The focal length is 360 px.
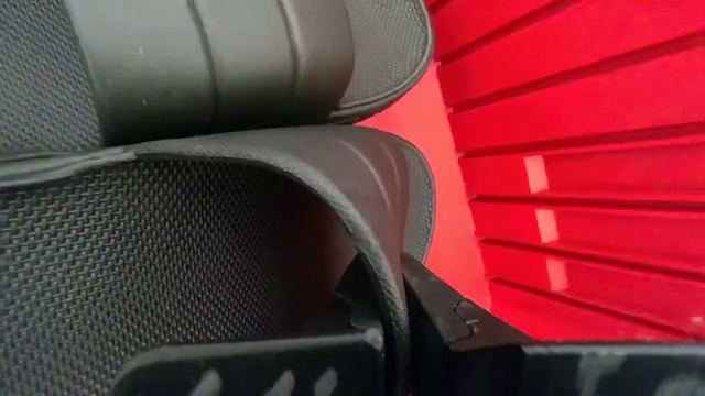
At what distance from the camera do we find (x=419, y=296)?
7.6cm

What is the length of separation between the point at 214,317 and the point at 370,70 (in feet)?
0.414

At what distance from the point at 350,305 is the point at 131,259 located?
73mm

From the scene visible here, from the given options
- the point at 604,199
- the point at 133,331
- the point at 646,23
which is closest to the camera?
the point at 133,331

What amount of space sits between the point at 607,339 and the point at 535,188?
9.4cm

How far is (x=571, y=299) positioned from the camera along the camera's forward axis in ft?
0.721

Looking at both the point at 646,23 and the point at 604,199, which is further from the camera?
the point at 604,199

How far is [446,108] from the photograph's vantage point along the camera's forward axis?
255mm

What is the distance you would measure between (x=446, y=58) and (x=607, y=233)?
147 millimetres

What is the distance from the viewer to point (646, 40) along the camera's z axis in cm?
14.9

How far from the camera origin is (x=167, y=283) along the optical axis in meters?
0.108

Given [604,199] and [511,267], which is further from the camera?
[511,267]

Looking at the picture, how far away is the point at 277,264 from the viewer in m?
0.124

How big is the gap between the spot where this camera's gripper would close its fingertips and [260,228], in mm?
45

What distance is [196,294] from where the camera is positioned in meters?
0.112

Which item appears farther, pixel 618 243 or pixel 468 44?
pixel 468 44

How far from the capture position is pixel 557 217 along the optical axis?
8.35 inches

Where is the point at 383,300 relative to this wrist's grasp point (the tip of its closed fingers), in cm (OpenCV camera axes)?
(-0.4, 0.1, -3.8)

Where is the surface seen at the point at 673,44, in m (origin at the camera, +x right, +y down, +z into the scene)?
(0.128, -0.063, 0.142)

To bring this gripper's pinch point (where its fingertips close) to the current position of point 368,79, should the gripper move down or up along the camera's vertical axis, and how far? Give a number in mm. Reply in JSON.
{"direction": "up", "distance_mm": 77}

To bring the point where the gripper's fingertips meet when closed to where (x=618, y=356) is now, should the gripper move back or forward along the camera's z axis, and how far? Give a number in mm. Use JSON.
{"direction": "back", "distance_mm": 73}

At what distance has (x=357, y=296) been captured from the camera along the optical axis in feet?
0.245

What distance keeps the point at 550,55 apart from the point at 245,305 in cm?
19.0

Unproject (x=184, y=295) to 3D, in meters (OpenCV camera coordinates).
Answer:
(-0.053, 0.029, 0.110)

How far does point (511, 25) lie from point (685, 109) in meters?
0.095

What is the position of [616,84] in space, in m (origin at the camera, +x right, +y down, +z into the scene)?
(0.120, -0.054, 0.163)

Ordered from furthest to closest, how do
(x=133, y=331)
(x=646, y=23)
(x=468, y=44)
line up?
(x=468, y=44), (x=646, y=23), (x=133, y=331)
